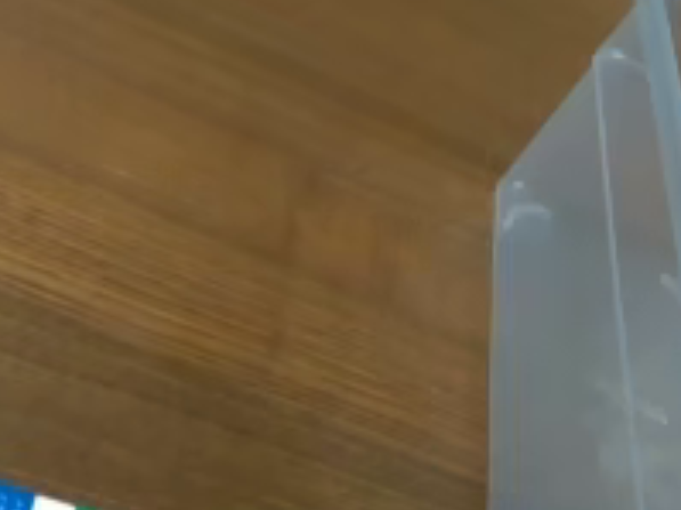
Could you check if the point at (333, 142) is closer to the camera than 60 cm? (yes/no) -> yes
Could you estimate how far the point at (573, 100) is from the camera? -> around 38.5 cm
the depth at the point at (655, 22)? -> around 34.2 cm
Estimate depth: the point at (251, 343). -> around 31.2 cm
